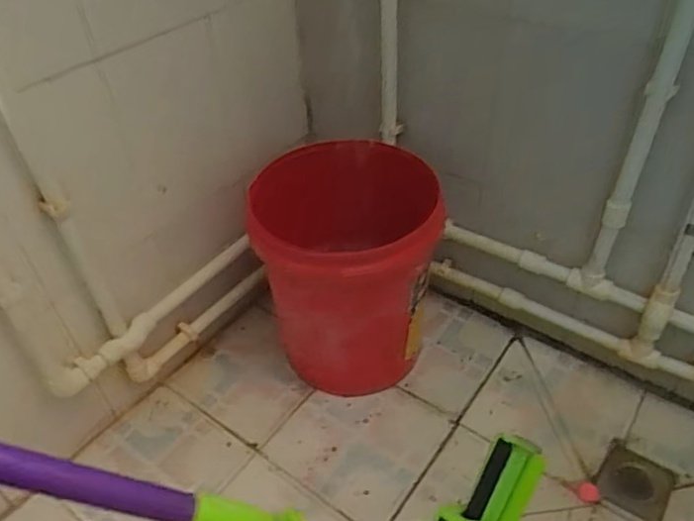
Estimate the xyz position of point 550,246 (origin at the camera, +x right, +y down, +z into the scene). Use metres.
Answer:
(0.338, -0.024, 0.949)

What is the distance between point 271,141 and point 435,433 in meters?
0.59

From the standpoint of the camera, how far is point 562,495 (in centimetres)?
88.1

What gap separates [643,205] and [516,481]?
1.533ft

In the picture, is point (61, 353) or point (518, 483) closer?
point (518, 483)

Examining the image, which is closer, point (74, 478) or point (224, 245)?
point (74, 478)

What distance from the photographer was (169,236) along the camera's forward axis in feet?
3.04

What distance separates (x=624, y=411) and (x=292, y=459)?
56.8 cm

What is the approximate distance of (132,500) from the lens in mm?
357

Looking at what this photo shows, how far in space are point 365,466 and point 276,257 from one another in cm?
37.6

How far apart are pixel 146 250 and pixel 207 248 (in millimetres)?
111

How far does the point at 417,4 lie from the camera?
833 mm

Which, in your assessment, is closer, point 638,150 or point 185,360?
point 638,150

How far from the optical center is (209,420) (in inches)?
38.57

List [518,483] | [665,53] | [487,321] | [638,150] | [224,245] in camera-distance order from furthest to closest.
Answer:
[487,321]
[224,245]
[638,150]
[665,53]
[518,483]

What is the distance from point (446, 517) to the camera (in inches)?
21.62

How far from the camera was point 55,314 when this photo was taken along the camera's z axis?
0.80 m

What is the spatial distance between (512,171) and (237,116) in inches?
18.45

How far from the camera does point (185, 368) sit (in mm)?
1052

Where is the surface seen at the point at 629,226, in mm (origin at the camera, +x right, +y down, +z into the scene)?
(422, -51, 855)

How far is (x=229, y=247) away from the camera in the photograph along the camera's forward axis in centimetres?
100.5

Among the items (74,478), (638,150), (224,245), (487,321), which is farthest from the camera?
(487,321)

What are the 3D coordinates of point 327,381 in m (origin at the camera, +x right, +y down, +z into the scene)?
(-0.034, 0.209, 0.987)
